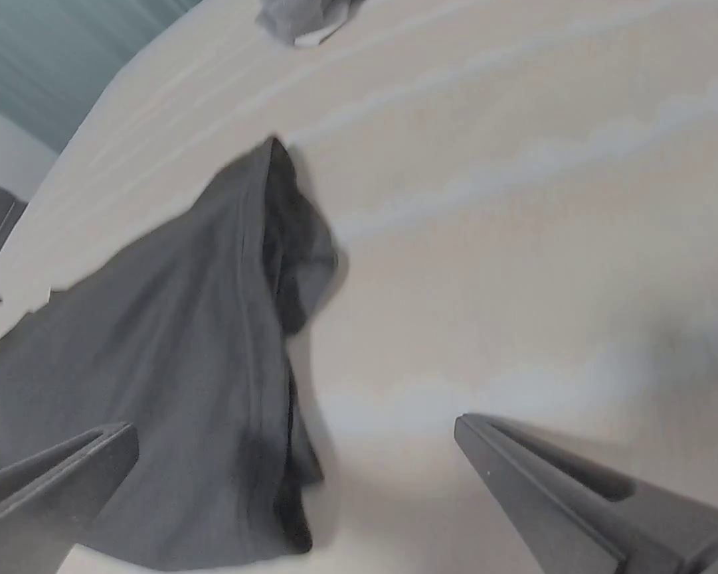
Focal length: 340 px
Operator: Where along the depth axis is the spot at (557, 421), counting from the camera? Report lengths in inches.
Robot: 3.4 inches
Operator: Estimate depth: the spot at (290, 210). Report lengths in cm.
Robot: 14.4 centimeters
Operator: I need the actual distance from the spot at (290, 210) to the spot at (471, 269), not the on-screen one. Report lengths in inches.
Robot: 3.1 inches
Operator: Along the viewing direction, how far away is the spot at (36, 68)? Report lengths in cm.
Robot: 114.5 centimeters
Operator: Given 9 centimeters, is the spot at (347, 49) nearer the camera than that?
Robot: no
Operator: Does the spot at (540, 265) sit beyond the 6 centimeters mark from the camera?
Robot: yes
